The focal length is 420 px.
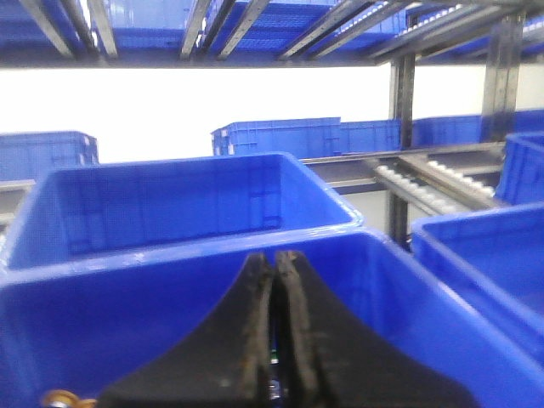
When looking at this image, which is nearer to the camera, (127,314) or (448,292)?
(448,292)

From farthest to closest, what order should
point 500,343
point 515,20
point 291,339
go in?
point 515,20 → point 500,343 → point 291,339

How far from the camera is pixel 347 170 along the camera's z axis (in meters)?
1.250

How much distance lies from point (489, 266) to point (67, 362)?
0.550 metres

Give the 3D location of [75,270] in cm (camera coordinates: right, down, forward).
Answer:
(-20.0, 8.7, 42.5)

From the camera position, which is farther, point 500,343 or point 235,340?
point 500,343

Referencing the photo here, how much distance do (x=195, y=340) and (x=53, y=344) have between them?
1.458 feet

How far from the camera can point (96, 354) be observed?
458 millimetres

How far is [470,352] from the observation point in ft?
1.192

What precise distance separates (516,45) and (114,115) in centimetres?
171.8

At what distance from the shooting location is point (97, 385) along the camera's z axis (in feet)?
1.549

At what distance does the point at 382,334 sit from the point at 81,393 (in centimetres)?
35.1

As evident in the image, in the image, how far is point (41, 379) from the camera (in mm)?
446

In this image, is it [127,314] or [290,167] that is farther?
[290,167]

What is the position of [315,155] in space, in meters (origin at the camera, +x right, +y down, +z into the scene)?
(0.169, -0.115, 1.635)

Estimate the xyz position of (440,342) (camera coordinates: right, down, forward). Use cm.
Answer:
(16.0, 14.9, 40.0)

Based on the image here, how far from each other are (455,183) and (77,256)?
2.953 feet

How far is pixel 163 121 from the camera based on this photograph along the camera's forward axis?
2075mm

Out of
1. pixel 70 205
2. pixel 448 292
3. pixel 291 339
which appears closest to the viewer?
pixel 291 339

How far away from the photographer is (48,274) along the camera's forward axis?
0.418m

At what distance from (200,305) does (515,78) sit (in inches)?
61.48

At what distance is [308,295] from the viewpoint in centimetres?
9.4

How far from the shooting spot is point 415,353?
0.442 m
